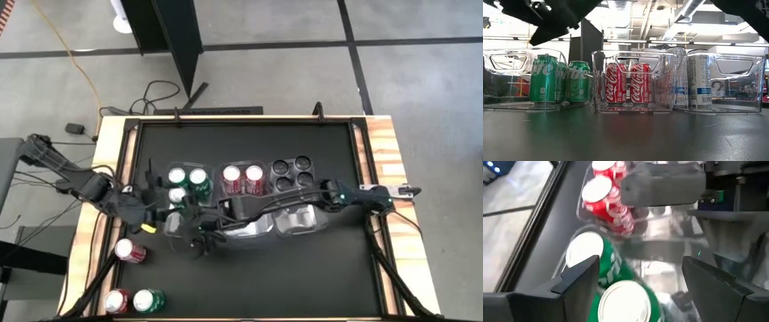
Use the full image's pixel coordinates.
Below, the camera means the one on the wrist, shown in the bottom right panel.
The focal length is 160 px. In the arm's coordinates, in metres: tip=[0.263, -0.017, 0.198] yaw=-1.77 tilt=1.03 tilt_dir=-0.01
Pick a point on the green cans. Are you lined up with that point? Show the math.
Green cans: pixel (624, 302)
Spot straight below the gripper: (669, 317)
Error right in the image ≈ -0.033 m
Error up in the image ≈ -0.008 m (measured parallel to the ground, though from here the point appears above the landing spot)
Image right, in the arm's axes = (cos(yaw), sin(yaw)) = (cos(-1.77), sin(-1.77)) = (-0.198, -0.980)
Image up, in the arm's axes = (-sin(yaw), cos(yaw)) = (0.980, -0.198)
Move = error right × image right + error up × image up = -0.033 × (-0.198, -0.980) + (-0.008) × (0.980, -0.198) = (-0.001, 0.034) m
Target = tip + move = (0.263, -0.017) + (-0.001, 0.034) = (0.262, 0.017) m
Distance to move = √((-0.001)² + 0.034²) = 0.034 m
Lined up (within 0.02 m)? 0.034 ≥ 0.02, so no
